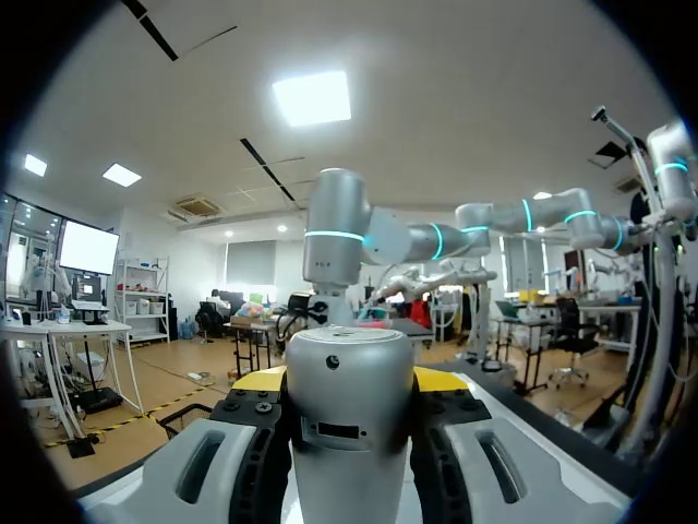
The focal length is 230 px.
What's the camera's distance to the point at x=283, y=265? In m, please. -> 4.996
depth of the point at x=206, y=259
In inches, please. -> 197.3
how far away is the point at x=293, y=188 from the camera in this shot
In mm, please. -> 3283
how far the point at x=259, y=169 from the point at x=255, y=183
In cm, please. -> 41.2
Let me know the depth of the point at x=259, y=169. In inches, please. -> 103.4
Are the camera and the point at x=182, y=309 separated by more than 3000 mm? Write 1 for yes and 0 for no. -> 1
